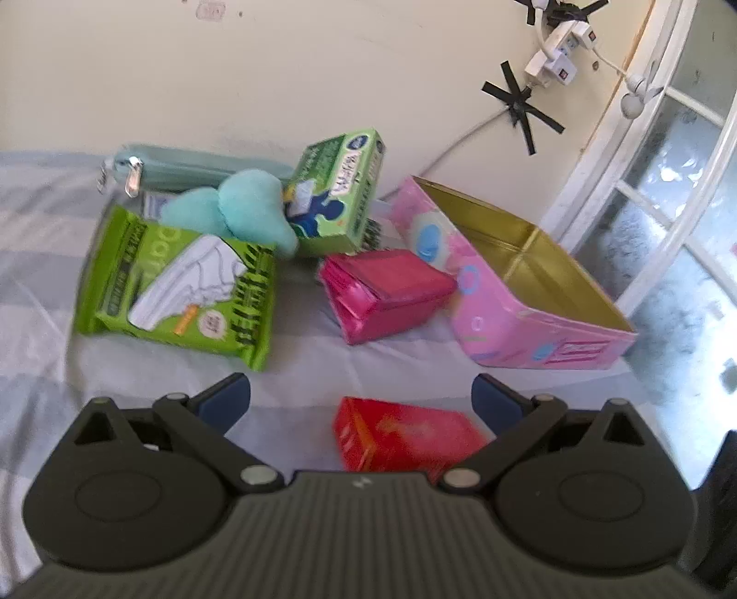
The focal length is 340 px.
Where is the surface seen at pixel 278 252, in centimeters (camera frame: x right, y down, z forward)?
(-6.2, -3.2, 25.3)

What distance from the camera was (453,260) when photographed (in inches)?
13.00

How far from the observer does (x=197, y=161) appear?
294mm

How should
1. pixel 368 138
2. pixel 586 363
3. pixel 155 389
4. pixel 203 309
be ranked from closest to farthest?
1. pixel 155 389
2. pixel 203 309
3. pixel 368 138
4. pixel 586 363

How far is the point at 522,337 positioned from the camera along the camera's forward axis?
0.26 metres

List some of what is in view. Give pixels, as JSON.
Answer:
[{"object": "pale grey-and-white checked sheet", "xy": [28, 258]}, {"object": "red box", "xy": [406, 436]}, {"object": "white-framed glazed door", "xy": [654, 184]}, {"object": "white cable", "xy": [454, 145]}]

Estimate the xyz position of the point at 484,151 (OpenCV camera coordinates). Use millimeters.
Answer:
(223, -257, 550)

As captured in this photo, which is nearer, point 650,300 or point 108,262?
point 108,262

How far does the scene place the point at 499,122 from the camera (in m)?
0.52

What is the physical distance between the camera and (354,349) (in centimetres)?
25.3

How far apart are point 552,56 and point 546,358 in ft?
1.54

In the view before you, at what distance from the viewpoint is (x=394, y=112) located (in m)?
0.46

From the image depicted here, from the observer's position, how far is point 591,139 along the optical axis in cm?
59.8

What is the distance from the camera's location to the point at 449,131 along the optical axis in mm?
506

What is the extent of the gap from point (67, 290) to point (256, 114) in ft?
1.10

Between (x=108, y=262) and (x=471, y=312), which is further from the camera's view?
(x=471, y=312)

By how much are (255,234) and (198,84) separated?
0.29 m

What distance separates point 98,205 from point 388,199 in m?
0.43
